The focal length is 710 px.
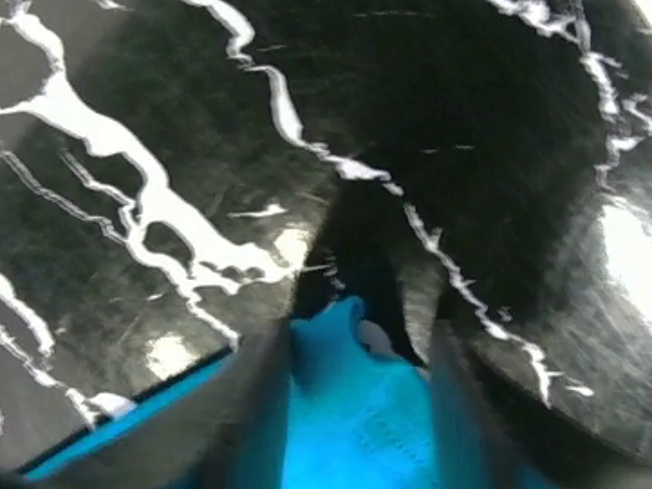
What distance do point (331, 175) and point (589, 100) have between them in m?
0.051

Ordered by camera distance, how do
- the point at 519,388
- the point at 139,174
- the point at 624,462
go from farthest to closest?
the point at 139,174, the point at 519,388, the point at 624,462

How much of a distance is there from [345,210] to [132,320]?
0.061 meters

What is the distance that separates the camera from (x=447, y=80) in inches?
5.04

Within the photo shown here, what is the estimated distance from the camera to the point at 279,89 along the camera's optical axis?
0.449ft

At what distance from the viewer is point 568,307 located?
5.56 inches

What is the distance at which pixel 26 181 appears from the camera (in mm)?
161

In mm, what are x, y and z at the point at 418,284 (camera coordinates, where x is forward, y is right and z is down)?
(147, 19, 8)

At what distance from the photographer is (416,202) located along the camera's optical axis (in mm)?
140

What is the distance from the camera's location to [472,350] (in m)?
0.125

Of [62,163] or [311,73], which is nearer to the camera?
[311,73]

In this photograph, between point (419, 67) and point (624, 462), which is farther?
point (419, 67)

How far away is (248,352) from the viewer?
12.5 cm

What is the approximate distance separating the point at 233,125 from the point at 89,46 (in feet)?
0.107

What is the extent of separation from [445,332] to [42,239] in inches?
3.74

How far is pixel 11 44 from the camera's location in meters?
0.147

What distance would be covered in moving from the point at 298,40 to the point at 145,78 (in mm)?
33

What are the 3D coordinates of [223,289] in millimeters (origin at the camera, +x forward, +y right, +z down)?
(160, -23, 10)

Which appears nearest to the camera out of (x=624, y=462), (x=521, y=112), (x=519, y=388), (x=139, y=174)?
(x=624, y=462)

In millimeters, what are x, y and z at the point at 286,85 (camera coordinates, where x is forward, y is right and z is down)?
(136, -7, -30)

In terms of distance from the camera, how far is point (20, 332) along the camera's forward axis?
0.592 feet

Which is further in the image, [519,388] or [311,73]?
[311,73]
